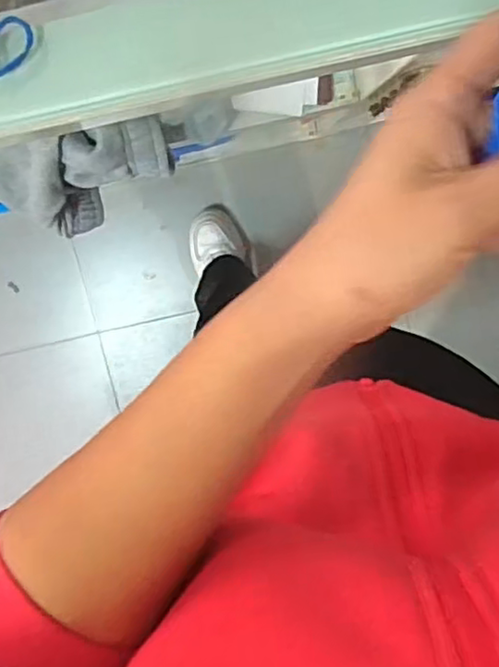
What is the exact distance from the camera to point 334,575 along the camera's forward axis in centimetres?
22.2

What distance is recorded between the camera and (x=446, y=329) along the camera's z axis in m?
1.187

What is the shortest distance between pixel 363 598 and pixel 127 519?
8.3 centimetres

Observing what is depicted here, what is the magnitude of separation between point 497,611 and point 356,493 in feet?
0.366

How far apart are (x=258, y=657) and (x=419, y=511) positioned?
140 mm

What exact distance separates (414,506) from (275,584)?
0.366ft

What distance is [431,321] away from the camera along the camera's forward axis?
1200 mm

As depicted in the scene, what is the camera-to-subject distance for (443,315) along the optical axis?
1.183 meters

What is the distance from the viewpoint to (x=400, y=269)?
0.195 meters

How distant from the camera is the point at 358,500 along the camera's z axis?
309mm

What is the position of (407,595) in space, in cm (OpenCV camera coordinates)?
(5.0, 8.1, 21.1)

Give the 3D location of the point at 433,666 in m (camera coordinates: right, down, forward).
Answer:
(0.050, 0.089, 0.183)

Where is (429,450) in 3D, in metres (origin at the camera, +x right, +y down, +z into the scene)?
(0.090, 0.056, 0.327)

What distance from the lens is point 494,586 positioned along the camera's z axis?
8.42 inches

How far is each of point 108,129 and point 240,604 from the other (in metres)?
0.431

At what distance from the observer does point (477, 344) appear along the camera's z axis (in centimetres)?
117.2

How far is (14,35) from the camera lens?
313mm

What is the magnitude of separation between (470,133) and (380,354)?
0.944 meters
